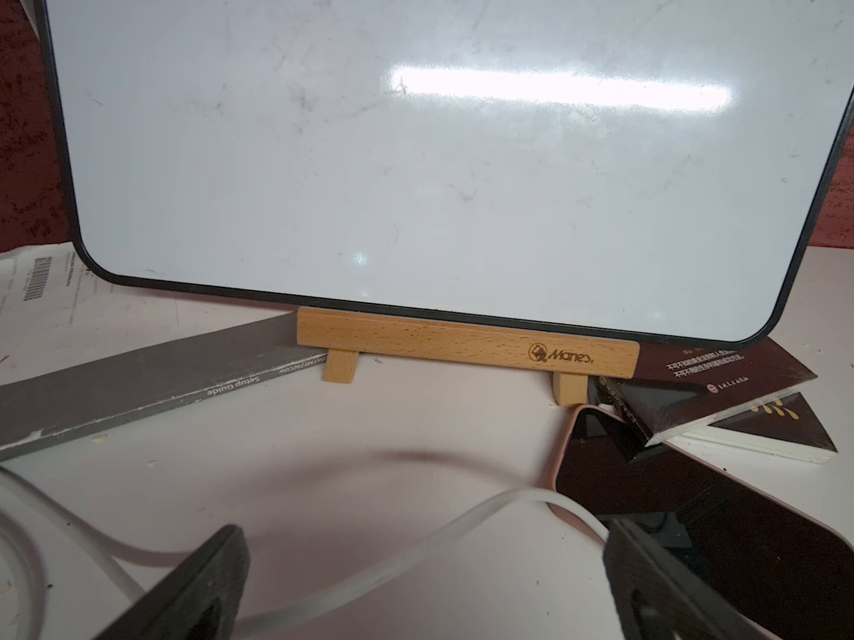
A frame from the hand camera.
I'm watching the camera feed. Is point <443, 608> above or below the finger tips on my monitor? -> below
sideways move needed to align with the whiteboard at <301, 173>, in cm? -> 6.8 cm left
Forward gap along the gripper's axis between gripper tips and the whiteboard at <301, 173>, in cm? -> 15.4 cm
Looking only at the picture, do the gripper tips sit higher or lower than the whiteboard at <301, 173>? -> lower
